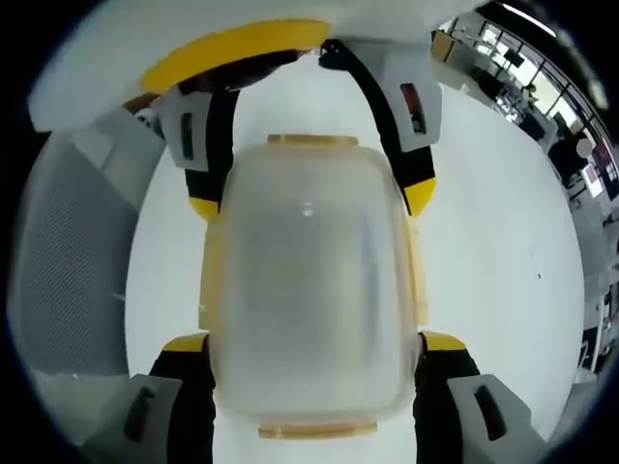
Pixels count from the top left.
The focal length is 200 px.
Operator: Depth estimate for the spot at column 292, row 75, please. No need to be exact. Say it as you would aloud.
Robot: Twenty-seven centimetres
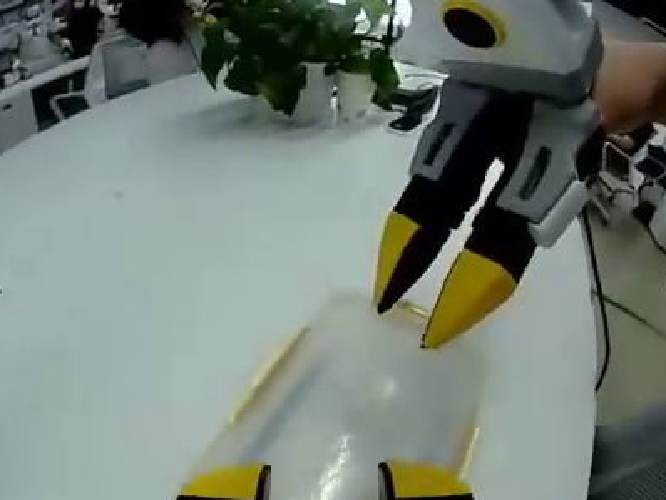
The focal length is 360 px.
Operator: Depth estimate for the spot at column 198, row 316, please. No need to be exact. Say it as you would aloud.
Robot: Twenty-eight centimetres
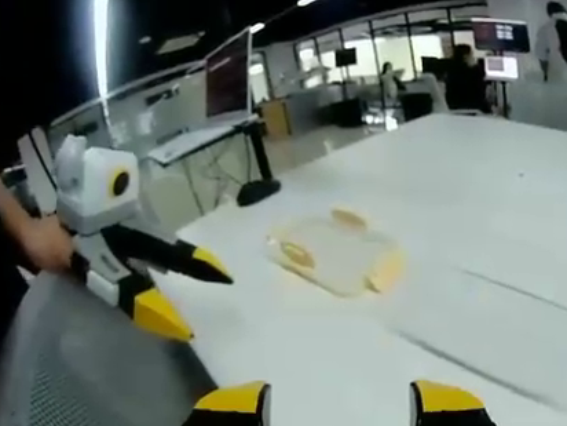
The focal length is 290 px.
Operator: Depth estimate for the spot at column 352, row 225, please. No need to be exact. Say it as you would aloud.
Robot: Thirty-nine centimetres
